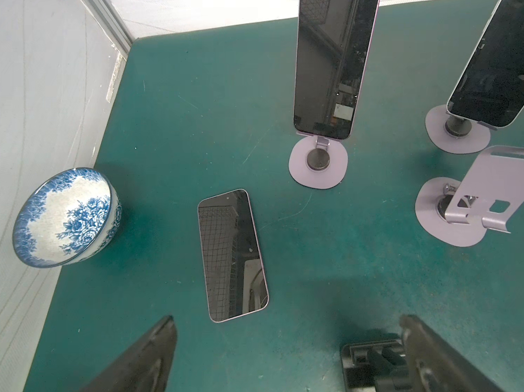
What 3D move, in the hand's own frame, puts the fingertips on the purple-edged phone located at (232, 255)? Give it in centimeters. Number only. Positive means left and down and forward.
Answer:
[6.8, 10.2, 16.6]
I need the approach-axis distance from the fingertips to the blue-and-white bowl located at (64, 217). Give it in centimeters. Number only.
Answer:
21.2
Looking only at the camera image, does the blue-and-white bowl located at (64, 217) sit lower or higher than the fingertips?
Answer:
higher
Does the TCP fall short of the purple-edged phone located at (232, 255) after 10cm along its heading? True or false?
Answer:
true
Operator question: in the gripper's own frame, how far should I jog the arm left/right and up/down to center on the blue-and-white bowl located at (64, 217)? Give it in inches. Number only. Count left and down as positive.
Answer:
[12.0, 3.1]
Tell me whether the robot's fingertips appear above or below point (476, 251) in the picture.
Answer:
below
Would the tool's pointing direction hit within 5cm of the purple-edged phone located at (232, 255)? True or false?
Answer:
false
